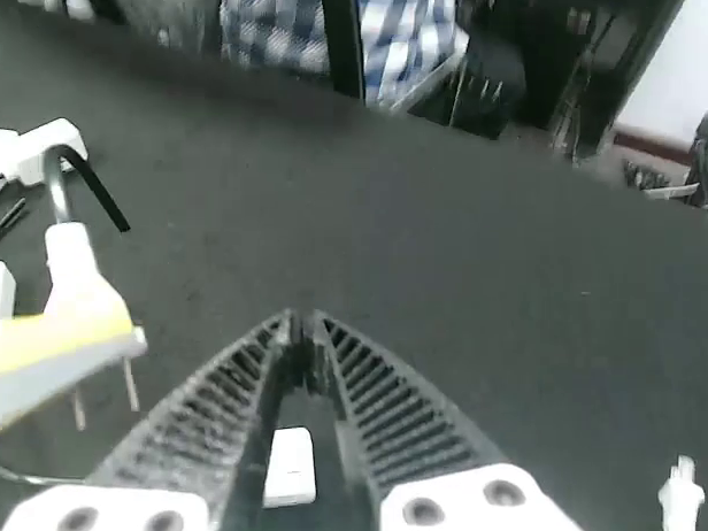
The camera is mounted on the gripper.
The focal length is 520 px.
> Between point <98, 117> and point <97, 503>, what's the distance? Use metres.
The distance of point <98, 117> from point <97, 503> is about 0.468 m.
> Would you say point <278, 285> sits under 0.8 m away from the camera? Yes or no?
Yes.
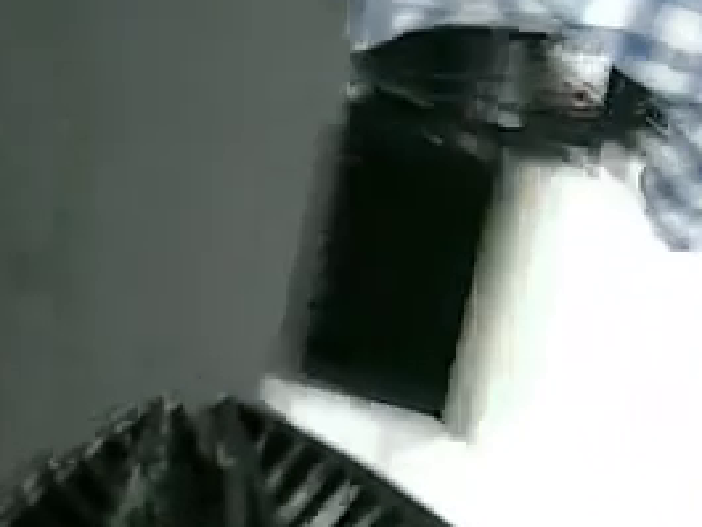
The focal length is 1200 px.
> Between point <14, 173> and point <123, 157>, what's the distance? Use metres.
The distance of point <14, 173> from point <123, 157> is about 0.065 m.
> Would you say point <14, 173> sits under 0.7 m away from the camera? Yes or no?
Yes.
